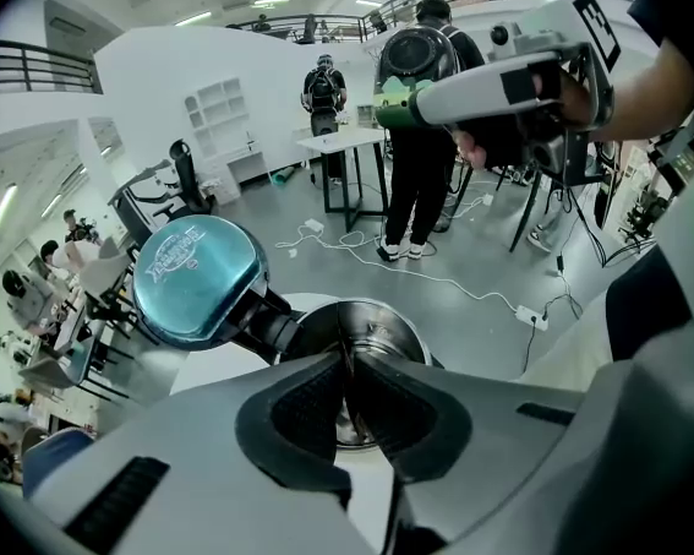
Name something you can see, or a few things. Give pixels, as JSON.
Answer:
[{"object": "kettle", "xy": [386, 319]}]

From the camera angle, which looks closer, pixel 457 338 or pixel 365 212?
pixel 457 338

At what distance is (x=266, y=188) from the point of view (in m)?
3.03

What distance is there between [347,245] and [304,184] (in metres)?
1.88

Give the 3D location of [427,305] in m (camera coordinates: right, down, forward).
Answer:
(0.534, 0.192, 1.172)

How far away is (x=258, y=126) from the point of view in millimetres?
2591

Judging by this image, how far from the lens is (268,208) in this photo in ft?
7.91

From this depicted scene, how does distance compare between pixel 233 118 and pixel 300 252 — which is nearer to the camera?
pixel 300 252

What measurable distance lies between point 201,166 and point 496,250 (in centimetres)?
430.8

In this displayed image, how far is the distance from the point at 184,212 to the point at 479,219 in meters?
3.19

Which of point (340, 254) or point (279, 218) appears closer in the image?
point (340, 254)

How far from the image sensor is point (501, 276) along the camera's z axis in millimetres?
1197

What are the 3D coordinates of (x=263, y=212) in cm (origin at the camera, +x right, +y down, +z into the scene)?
(-116.3, -89.3, 235.5)

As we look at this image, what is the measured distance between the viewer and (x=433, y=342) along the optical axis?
101.9 centimetres

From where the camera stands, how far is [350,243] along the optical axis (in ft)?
5.50

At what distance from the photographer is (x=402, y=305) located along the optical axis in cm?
120.5

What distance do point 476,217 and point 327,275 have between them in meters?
1.66

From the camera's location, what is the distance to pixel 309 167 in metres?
3.47
